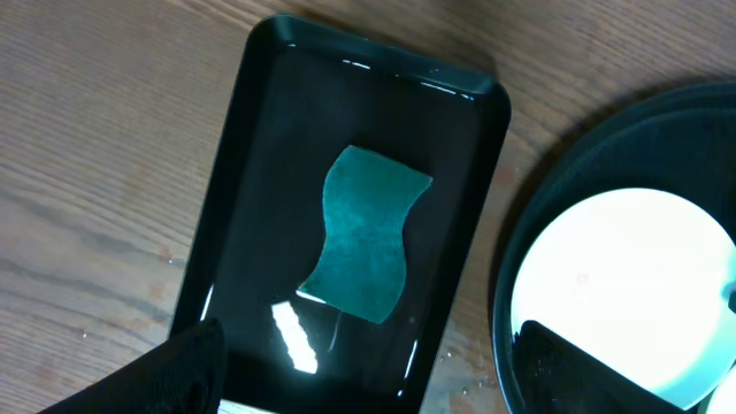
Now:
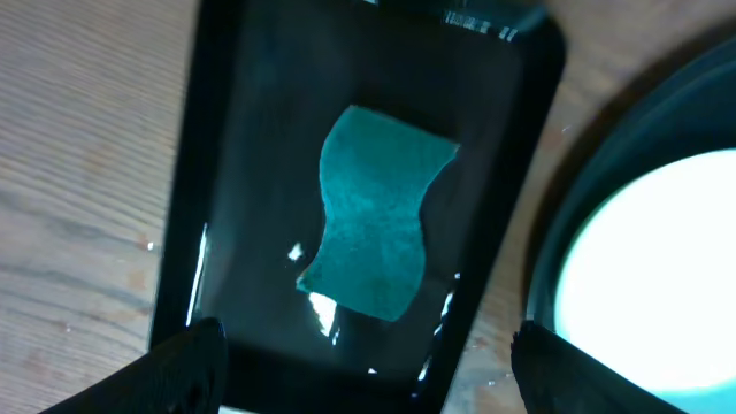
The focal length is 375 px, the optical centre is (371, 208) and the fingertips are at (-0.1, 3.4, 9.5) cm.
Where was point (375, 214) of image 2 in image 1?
[367, 230]
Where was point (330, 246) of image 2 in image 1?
[329, 257]
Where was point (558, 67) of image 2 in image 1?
[505, 119]
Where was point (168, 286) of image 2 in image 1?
[186, 294]
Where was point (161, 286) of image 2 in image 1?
[181, 294]
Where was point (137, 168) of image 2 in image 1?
[169, 192]
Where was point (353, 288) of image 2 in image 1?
[347, 293]
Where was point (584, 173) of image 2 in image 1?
[531, 202]
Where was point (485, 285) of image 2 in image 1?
[455, 293]
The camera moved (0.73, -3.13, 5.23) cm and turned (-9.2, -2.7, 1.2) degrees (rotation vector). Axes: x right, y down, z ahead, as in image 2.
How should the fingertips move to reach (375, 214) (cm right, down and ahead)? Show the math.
In image 1: (367, 230)
Lens distortion: small
Without the rotation = (367, 230) rotated by (9.2, 2.7, -1.2) degrees = (385, 170)
Shift in y = 170 - 214 = -44 px
Pixels from centre = 170 - 208 = -38 px
Depth = (focal length * move down - pixels from centre * move ahead) / shift = (375 * (-3.13) - (-38) * 5.23) / (-44) = (-1173.75 - (-198.74)) / (-44) = -975.01 / (-44) = 22.2 cm
Right of the camera = (x - centre x) * depth / focal length = (375 - 371) * 22.2 / 375 = 0.2 cm
Down from the camera = (y - centre y) * depth / focal length = (214 - 208) * 22.2 / 375 = 0.4 cm
Offset = (right, down, depth) - fingertips = (0.2, 0.4, 22.2) - (-0.1, 3.4, 9.5) = (0.3, -3.0, 12.7) cm
If I closed now, would that point be between the fingertips? no
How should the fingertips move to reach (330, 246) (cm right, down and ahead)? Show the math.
In image 1: (329, 257)
Lens distortion: small
Without the rotation = (329, 257) rotated by (9.2, 2.7, -1.2) degrees = (348, 197)
Shift in y = 197 - 246 = -49 px
Pixels from centre = 197 - 208 = -11 px
Depth = (focal length * move down - pixels from centre * move ahead) / shift = (375 * (-3.13) - (-11) * 5.23) / (-49) = (-1173.75 - (-57.53)) / (-49) = -1116.22 / (-49) = 22.8 cm
Right of the camera = (x - centre x) * depth / focal length = (330 - 371) * 22.8 / 375 = -2.5 cm
Down from the camera = (y - centre y) * depth / focal length = (246 - 208) * 22.8 / 375 = 2.3 cm
Offset = (right, down, depth) - fingertips = (-2.5, 2.3, 22.8) - (-0.1, 3.4, 9.5) = (-2.4, -1.1, 13.3) cm
If I closed now, would that point be between the fingertips? no
